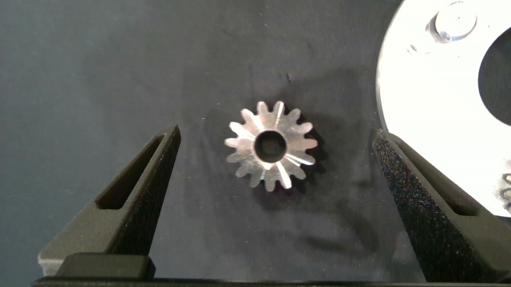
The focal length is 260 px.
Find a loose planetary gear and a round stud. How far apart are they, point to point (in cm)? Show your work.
Loose planetary gear: at (271, 145), depth ≈ 13.7 cm
Round stud: at (455, 21), depth ≈ 9.6 cm
Gap in the image plane ≈ 8.1 cm
Depth gap = 13.7 - 9.6 = 4.1 cm
Distance = sqrt(gap in the image plane^2 + depth gap^2) = sqrt(8.1^2 + 4.1^2) = 9.1 cm
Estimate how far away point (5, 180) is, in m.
0.17
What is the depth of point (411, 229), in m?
0.09
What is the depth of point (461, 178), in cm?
12.8
